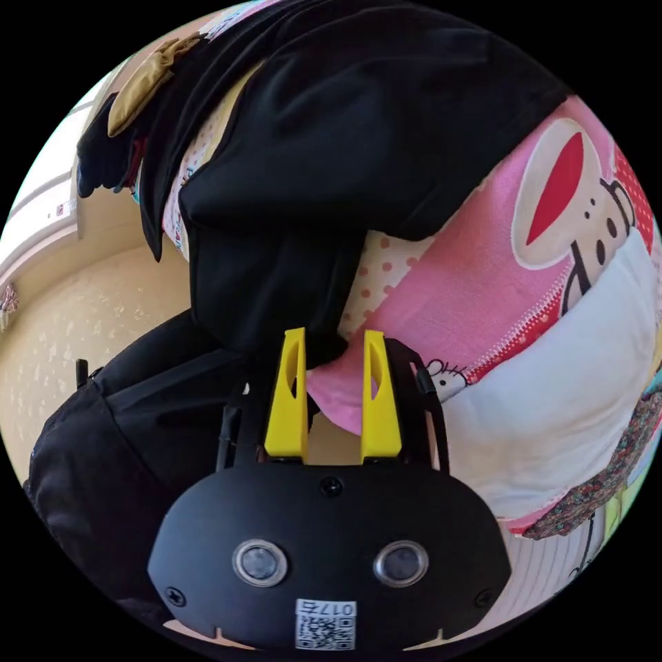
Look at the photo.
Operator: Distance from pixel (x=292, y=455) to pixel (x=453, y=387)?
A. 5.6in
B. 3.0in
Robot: A.
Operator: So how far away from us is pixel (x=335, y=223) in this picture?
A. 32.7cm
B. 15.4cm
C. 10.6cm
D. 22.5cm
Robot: C.
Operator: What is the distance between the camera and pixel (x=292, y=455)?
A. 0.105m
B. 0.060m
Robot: B.
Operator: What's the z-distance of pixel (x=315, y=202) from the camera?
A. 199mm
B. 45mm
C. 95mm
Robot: C.
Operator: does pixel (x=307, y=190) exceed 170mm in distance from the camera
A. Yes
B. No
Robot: B.
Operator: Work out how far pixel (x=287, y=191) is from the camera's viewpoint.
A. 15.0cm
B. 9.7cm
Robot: B.
